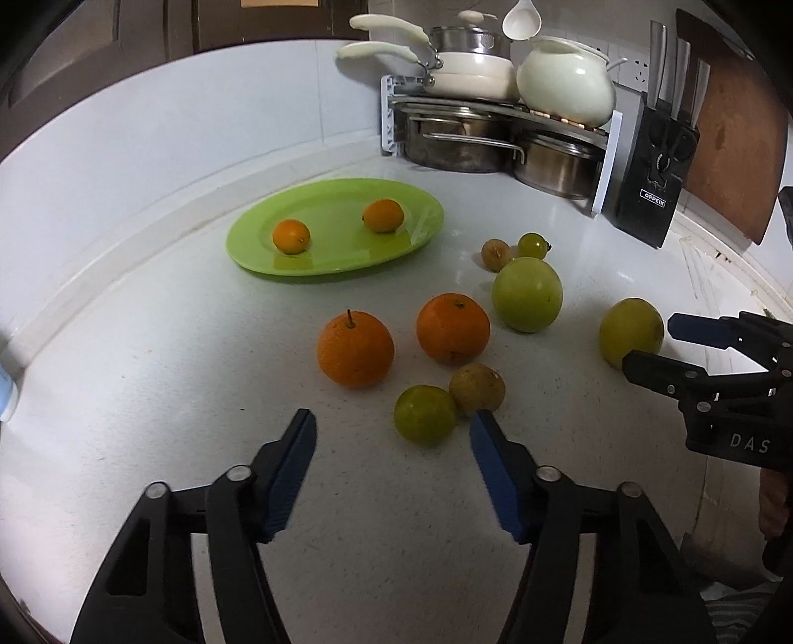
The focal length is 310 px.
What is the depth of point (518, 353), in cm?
18.2
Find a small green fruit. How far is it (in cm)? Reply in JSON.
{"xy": [425, 414], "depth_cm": 13.1}
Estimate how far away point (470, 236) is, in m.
0.286
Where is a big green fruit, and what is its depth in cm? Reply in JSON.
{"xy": [527, 294], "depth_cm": 17.1}
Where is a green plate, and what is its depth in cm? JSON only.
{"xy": [426, 218], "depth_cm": 28.0}
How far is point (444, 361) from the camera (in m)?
0.168
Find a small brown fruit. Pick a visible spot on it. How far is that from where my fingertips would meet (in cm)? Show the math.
Where the fingertips would meet: at (392, 416), depth: about 13.1 cm
Small brown fruit: at (477, 388), depth: about 13.9 cm
Forward = object depth - fingertip depth = 13.9 - 13.1 = 0.8 cm
Right of the fingertips: about 4.0 cm
Down from the fingertips: about -1.0 cm
Straight-line distance = sqrt(forward^2 + right^2 + down^2) = sqrt(0.8^2 + 4.0^2 + (-1.0)^2) = 4.2 cm
